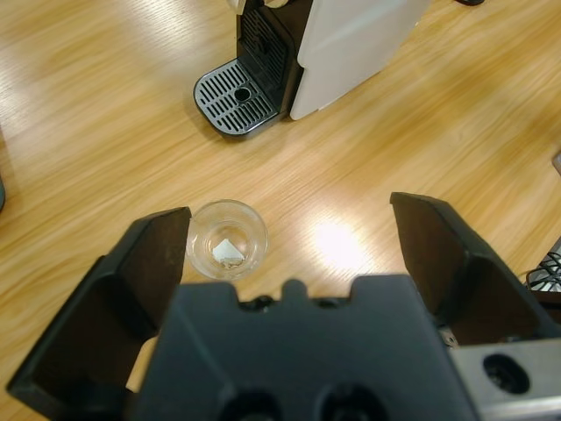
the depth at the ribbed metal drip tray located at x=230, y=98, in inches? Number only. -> 12.0
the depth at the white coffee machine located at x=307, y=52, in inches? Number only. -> 8.6
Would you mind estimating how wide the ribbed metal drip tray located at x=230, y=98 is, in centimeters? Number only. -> 7.3
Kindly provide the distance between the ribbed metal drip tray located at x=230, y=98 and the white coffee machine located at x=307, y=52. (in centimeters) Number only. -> 11.9
